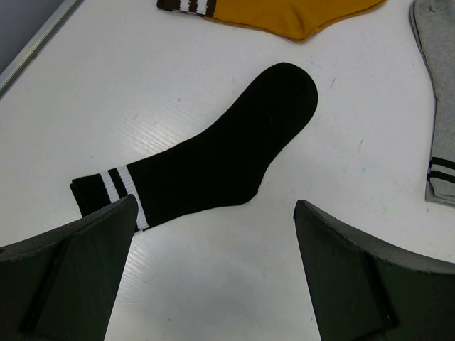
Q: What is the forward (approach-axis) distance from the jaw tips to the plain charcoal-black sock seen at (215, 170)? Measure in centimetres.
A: Around 11.8 centimetres
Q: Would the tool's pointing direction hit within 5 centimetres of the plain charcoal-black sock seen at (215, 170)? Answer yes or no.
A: No
